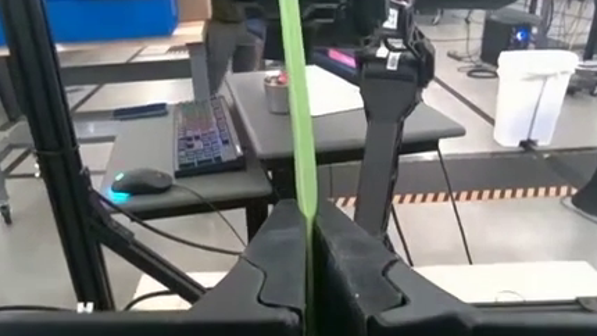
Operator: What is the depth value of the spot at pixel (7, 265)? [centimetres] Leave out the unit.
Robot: 215.0
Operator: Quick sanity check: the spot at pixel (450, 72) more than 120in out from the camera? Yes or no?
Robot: yes
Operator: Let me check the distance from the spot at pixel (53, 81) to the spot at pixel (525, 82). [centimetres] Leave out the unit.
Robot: 326.6
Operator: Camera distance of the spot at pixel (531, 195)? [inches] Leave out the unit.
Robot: 107.1
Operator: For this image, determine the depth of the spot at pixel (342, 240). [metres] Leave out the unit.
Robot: 0.083
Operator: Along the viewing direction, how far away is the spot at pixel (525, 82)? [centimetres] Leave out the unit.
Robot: 313.3
